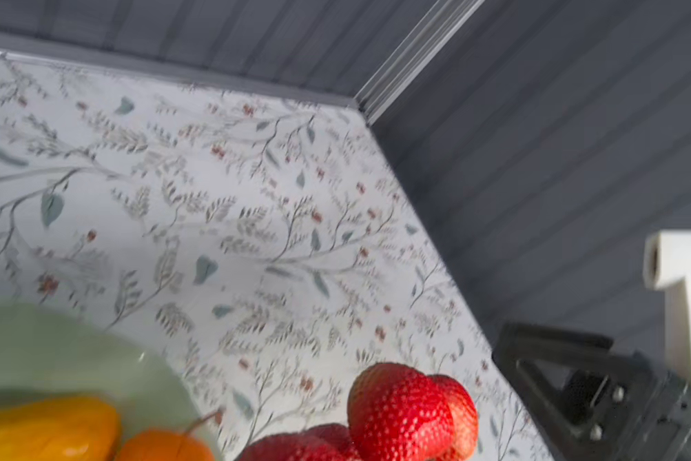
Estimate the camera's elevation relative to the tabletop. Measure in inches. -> 13.4 in
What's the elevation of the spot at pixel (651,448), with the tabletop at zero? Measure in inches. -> 10.2 in
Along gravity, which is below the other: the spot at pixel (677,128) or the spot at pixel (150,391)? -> the spot at pixel (150,391)
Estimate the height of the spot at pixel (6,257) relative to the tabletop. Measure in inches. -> 0.0 in
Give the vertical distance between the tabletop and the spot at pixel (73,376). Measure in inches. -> 1.6 in
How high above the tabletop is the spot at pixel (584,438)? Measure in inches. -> 9.3 in
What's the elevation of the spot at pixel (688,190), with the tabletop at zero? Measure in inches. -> 12.1 in
